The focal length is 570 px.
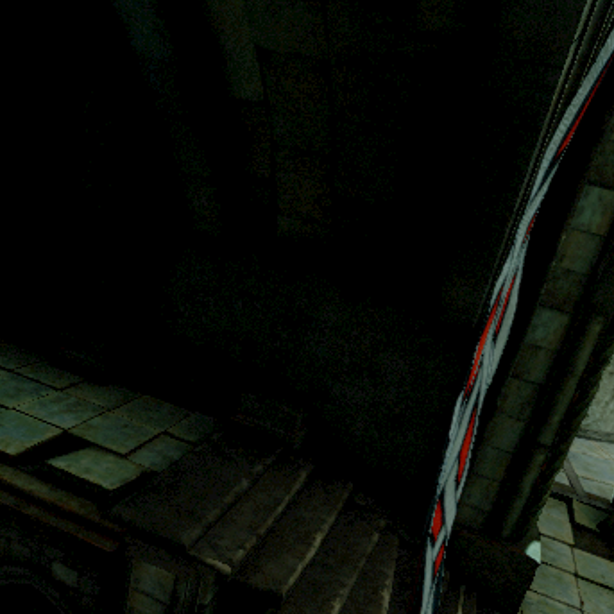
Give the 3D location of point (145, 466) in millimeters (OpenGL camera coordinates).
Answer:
(-1774, -1774, -6061)

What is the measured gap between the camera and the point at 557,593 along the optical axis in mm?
7206

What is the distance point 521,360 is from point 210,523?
3.64m

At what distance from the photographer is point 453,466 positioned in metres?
2.50

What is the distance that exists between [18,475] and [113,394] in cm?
230

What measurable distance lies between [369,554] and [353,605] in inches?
30.4

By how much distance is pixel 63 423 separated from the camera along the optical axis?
6.53m

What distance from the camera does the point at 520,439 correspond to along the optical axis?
6.17 m

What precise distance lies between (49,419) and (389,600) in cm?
435

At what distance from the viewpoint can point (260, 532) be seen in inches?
210

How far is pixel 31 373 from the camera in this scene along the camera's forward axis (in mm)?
7641

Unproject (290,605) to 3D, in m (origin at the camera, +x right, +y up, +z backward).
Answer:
(-0.15, -2.77, -4.89)

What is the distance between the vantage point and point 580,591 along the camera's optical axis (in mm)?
7393

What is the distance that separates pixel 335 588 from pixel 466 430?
3.53 m

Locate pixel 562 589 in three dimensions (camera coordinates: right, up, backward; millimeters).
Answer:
(3508, -3896, -7317)

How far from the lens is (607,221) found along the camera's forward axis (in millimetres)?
5690

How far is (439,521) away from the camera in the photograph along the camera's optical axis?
100 inches
